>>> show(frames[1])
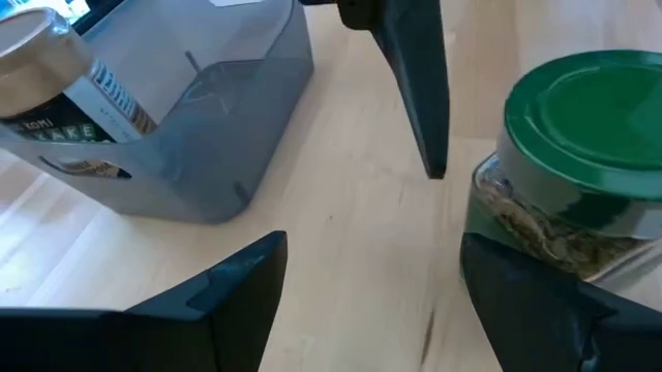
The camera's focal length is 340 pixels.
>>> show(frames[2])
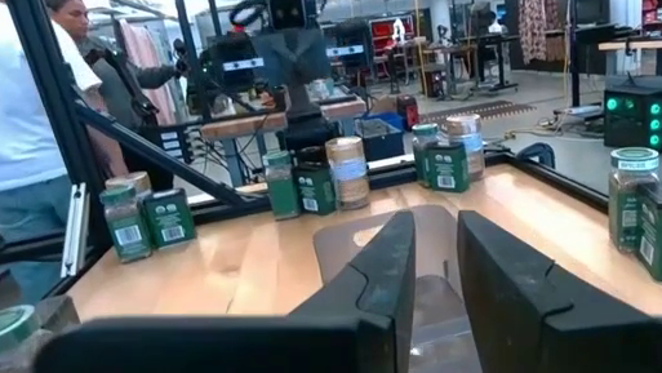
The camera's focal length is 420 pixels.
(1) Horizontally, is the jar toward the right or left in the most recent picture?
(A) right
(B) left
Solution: (A)
